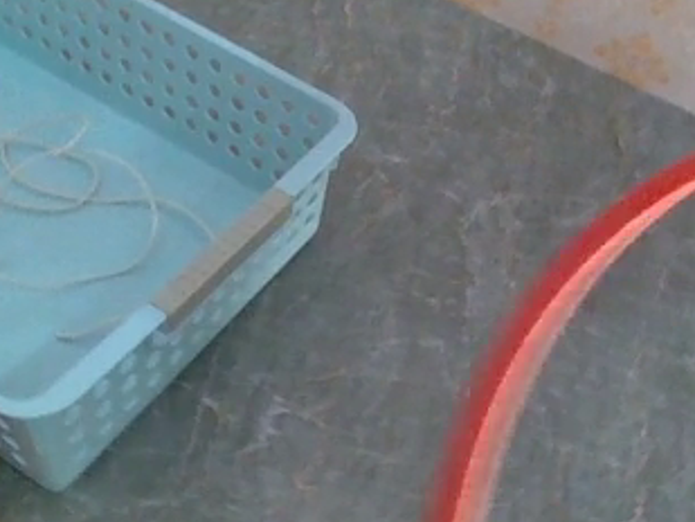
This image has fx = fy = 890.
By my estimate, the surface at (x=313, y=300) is 45 centimetres from the camera.
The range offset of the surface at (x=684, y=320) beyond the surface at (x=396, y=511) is 9 centimetres.
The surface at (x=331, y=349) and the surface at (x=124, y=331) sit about 13 centimetres from each other.
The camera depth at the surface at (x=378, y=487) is 39 centimetres.
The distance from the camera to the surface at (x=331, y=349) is 44 centimetres.
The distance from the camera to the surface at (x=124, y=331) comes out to 33 centimetres.
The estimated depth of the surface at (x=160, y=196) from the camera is 48 centimetres.
